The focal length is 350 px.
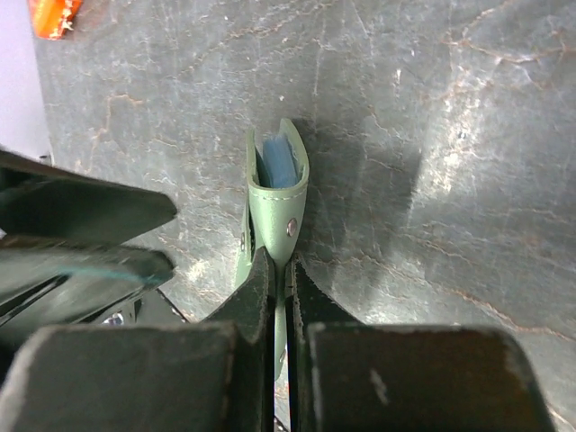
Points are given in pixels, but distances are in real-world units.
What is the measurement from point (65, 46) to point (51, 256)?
1.315 feet

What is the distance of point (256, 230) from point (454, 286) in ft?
0.268

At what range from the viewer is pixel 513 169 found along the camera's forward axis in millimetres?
116

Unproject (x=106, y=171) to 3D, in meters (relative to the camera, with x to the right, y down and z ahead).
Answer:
(-0.204, -0.052, 0.398)

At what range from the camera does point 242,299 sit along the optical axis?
0.094 meters

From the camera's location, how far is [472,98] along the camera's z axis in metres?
0.121

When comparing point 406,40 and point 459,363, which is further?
point 406,40

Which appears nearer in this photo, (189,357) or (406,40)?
(189,357)

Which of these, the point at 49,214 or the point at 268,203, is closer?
the point at 268,203

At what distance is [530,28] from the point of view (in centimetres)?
10.5

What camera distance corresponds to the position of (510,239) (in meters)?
0.122

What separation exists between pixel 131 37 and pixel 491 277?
30.6 centimetres

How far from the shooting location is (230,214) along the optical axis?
24.0 centimetres

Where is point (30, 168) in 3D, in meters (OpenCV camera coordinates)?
(-0.114, -0.022, 0.155)

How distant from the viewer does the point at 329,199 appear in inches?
6.90

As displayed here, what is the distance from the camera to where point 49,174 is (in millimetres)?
157

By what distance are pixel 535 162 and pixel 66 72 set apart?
19.46 inches

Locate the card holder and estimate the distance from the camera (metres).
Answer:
(281, 193), 0.117 metres
